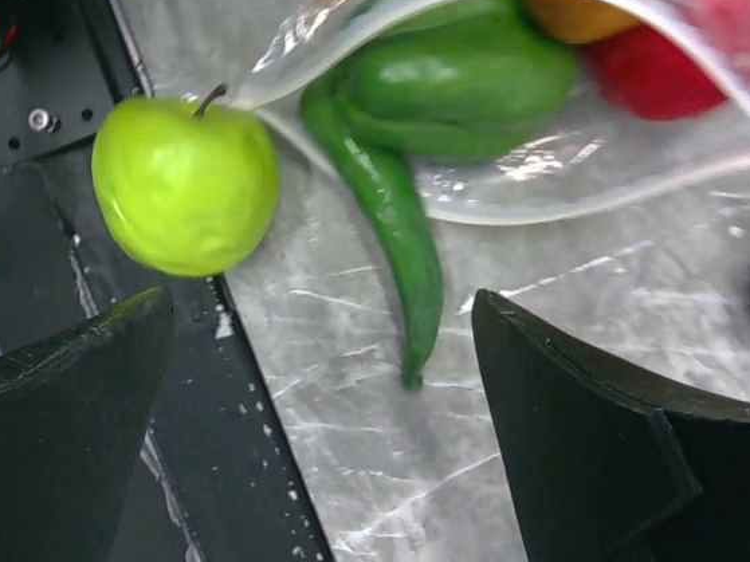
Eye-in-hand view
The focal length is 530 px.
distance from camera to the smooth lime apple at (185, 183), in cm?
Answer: Looks like 20.3 cm.
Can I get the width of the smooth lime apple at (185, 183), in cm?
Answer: Looks like 7.7 cm.
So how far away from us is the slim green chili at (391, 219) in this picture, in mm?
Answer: Roughly 239 mm from the viewpoint.
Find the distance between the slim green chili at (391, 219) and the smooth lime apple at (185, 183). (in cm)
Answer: Approximately 9.1 cm.
